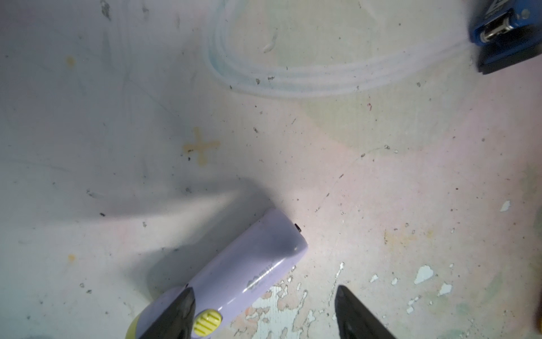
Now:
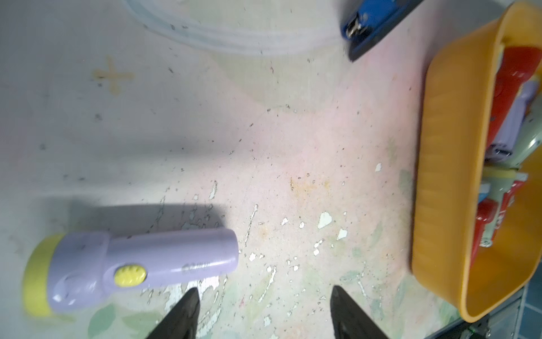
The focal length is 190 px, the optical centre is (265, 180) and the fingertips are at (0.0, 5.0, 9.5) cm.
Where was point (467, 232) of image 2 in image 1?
out of view
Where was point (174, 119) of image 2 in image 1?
[258, 181]
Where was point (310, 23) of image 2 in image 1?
[424, 34]
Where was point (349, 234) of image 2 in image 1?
[454, 289]
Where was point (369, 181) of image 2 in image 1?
[489, 225]
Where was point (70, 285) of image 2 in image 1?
out of view
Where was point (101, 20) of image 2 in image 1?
[189, 91]
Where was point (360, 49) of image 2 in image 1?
[508, 57]
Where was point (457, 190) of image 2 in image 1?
out of view
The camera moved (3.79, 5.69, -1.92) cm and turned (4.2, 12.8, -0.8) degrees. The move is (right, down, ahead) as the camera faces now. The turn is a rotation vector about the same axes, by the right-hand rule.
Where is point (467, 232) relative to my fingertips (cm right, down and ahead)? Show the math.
Match in image 1: out of view, so can't triangulate
Estimated depth ~ 21.8 cm
Right of the camera ~ 23.3 cm
Down from the camera ~ 5.4 cm
From the fingertips = (right, down, depth) - fingertips = (23.3, 5.4, 21.8) - (0.0, 5.0, 9.5) = (23.3, 0.4, 12.3) cm
Between the fingers? no
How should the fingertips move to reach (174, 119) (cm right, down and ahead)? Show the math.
Match in image 1: (258, 181)
Lens distortion: small
Corrected for the turn = (258, 181) rotated by (-4.2, -12.8, 0.8) degrees = (214, 195)
Shift in y = 195 - 119 = 76 px
Pixels from centre = 195 - 180 = 15 px
Depth = (focal length * move down - pixels from centre * move ahead) / shift = (190 * 5.69 - 15 * (-1.92)) / 76 = (1081.1 - (-28.8)) / 76 = 1109.9 / 76 = 14.6 cm
Right of the camera ~ -7.0 cm
Down from the camera ~ -4.5 cm
From the fingertips = (right, down, depth) - fingertips = (-7.0, -4.5, 14.6) - (0.0, 5.0, 9.5) = (-7.0, -9.5, 5.1) cm
Between the fingers? no
